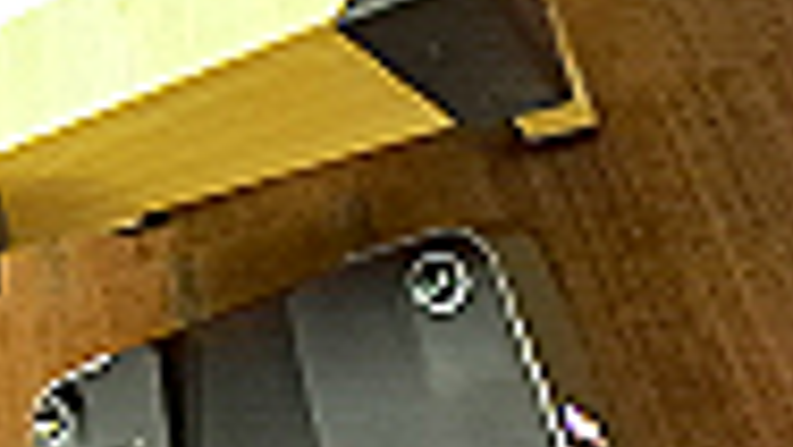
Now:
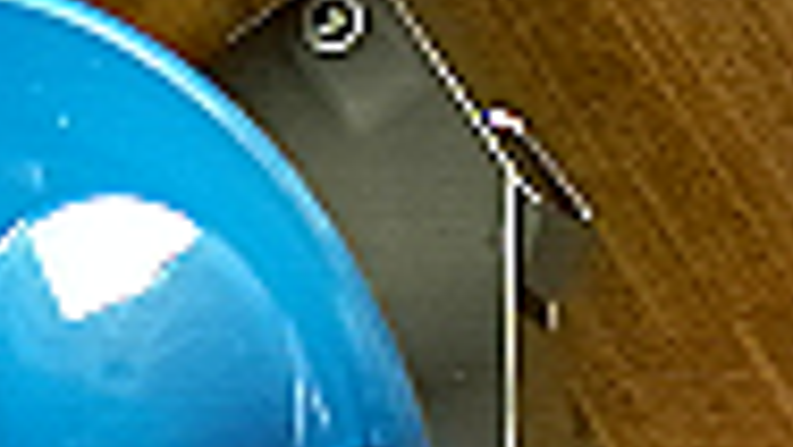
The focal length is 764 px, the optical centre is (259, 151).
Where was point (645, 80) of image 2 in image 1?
[739, 409]
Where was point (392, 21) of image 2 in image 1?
[493, 299]
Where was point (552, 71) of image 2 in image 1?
[647, 370]
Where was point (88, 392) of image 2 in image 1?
out of view
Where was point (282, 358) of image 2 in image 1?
out of view
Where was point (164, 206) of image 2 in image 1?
out of view
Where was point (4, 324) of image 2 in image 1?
out of view
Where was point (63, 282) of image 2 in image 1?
out of view
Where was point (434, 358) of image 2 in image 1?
out of view
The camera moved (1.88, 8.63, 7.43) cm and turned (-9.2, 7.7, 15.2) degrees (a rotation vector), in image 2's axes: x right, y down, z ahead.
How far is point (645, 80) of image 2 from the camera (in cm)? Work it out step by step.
Same point in image 1: (739, 409)
Lens distortion: small
Without the rotation = (739, 409) rotated by (9.2, -7.7, -15.2) degrees = (626, 159)
Parallax in y = 159 - 80 = 79 px
Pixels from centre = 159 - 151 = 8 px
Depth = (focal length * move down - pixels from centre * move ahead) / parallax = (764 * 8.63 - 8 * 7.43) / 79 = (6593.32 - 59.44) / 79 = 6533.88 / 79 = 82.7 cm
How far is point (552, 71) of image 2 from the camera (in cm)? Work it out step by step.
Same point in image 1: (647, 370)
Lens distortion: small
Without the rotation = (647, 370) rotated by (9.2, -7.7, -15.2) degrees = (544, 148)
Parallax in y = 148 - 71 = 77 px
Pixels from centre = 148 - 151 = -3 px
Depth = (focal length * move down - pixels from centre * move ahead) / parallax = (764 * 8.63 - (-3) * 7.43) / 77 = (6593.32 - (-22.29)) / 77 = 6615.61 / 77 = 85.9 cm
